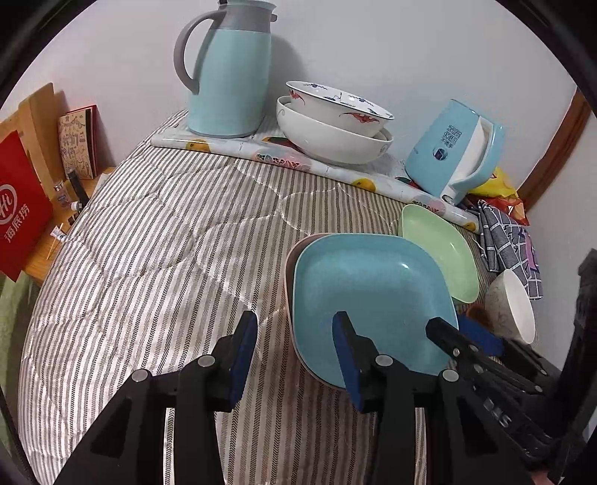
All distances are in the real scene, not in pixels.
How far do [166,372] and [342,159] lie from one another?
319 millimetres

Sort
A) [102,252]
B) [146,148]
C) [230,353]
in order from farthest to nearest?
[146,148] → [102,252] → [230,353]

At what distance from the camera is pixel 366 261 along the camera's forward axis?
22.3 centimetres

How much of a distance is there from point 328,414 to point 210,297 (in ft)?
0.451

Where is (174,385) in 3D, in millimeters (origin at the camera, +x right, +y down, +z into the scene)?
(-41, 43, 62)

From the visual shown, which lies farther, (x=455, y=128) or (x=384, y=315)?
(x=455, y=128)

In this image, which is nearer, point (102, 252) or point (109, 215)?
point (102, 252)

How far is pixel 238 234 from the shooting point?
0.225 m

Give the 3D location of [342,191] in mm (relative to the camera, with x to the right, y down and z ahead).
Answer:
(66, -94, 306)

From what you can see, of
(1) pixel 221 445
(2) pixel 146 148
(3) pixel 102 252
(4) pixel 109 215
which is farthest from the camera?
(2) pixel 146 148

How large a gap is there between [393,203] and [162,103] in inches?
20.37

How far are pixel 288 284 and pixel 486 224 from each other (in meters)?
0.402

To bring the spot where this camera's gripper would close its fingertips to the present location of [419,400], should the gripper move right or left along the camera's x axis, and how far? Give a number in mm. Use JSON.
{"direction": "right", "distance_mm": 46}

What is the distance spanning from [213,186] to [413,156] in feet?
1.209

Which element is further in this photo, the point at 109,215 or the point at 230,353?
the point at 109,215

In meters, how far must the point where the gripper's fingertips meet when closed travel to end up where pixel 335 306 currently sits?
0.079

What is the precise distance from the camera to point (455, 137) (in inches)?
11.12

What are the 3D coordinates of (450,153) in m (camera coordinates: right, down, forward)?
(0.272, -0.185, 0.300)

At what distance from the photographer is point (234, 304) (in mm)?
186

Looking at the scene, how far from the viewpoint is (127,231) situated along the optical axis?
0.194 m

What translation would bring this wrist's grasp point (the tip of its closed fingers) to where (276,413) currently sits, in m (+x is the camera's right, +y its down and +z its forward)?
(-0.013, 0.081, 0.013)

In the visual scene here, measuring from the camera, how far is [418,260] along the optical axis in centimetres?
20.6

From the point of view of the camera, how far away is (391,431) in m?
0.047

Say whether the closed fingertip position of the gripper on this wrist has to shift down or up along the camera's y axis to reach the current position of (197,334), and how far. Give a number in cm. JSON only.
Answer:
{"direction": "down", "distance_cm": 2.4}

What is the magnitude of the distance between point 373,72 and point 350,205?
29.9cm

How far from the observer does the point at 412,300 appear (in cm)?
20.4

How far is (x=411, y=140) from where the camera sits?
420 millimetres
